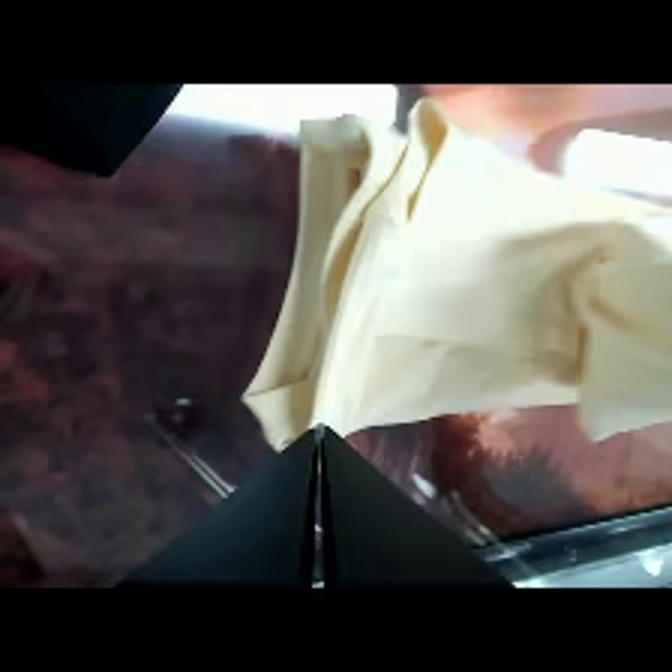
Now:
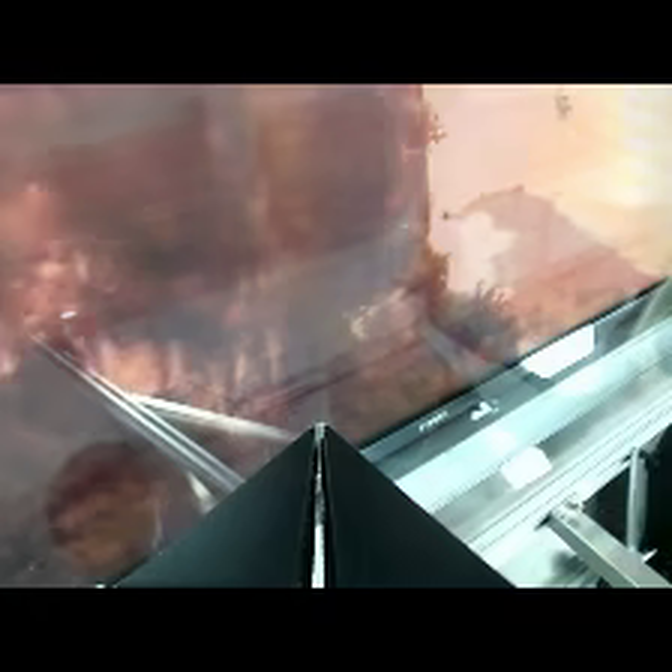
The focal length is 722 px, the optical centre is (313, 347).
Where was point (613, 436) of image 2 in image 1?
out of view
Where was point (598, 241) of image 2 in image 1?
out of view
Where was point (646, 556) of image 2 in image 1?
out of view
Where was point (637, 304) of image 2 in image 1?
out of view
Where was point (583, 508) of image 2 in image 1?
out of view
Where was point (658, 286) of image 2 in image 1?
out of view
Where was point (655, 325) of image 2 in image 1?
out of view
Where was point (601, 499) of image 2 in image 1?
out of view
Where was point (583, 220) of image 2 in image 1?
out of view
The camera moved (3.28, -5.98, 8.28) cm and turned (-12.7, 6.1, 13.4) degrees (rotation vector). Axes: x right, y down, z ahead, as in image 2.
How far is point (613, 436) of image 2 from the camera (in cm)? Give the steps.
In image 1: out of view, so can't triangulate
Estimated depth ≈ 64.4 cm
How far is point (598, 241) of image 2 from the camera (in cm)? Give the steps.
In image 1: out of view, so can't triangulate
Estimated depth ≈ 57.6 cm
